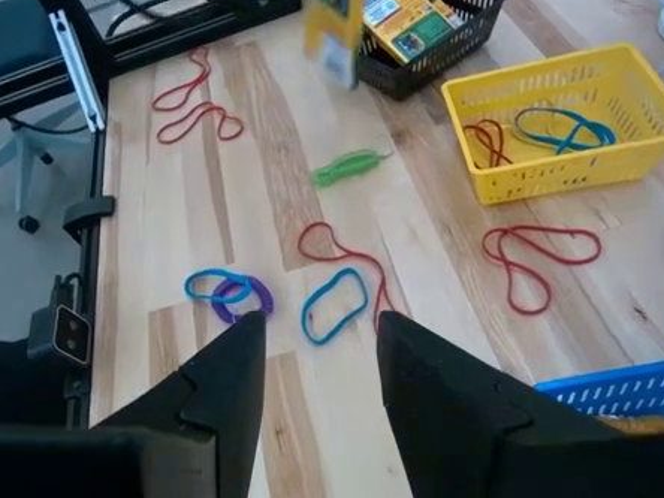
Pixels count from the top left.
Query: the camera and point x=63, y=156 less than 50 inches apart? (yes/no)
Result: No.
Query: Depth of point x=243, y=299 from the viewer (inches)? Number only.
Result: 16.4
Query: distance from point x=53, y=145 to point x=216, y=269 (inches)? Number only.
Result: 74.0
